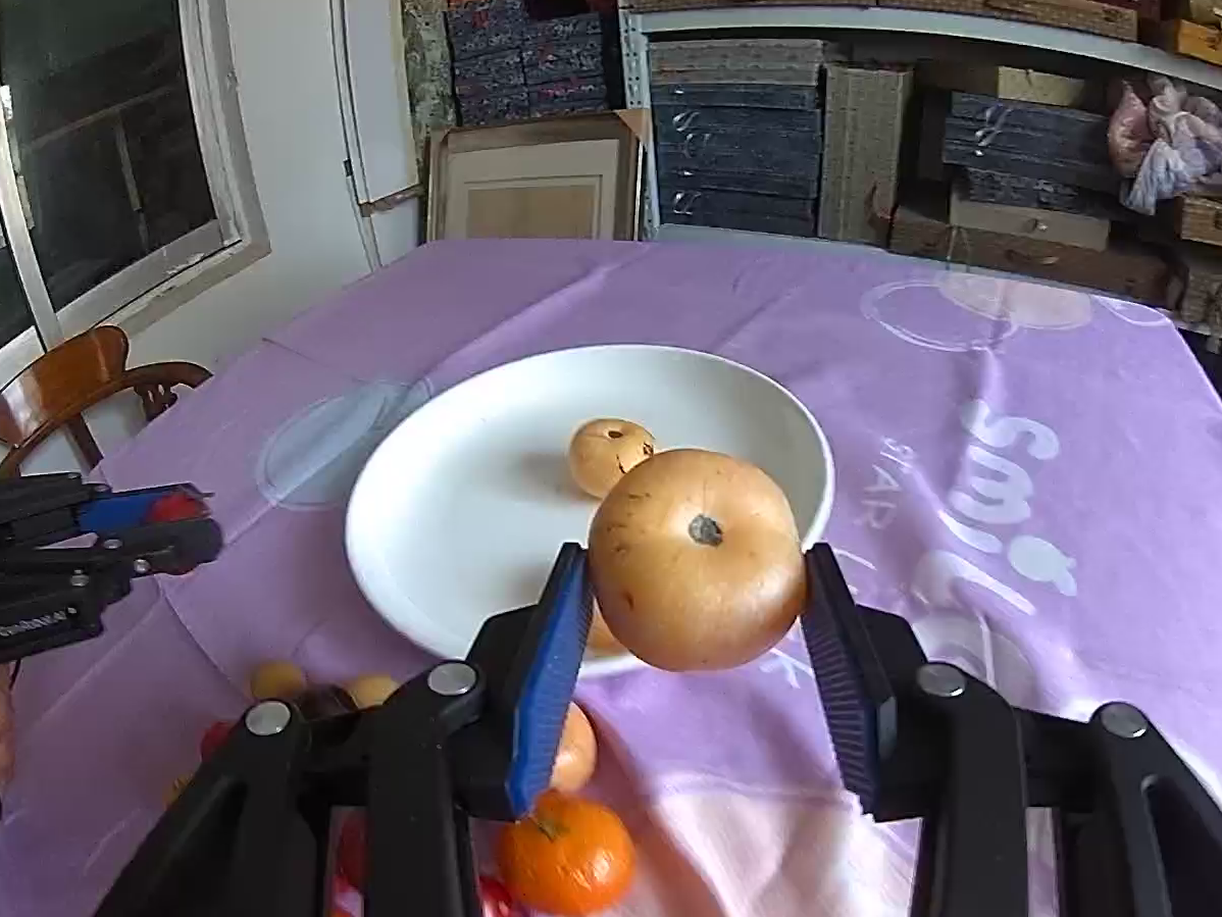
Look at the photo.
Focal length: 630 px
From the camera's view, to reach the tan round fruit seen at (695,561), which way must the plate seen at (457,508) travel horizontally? right
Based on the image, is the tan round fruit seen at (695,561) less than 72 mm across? yep
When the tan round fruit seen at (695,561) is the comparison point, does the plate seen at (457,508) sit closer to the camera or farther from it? farther
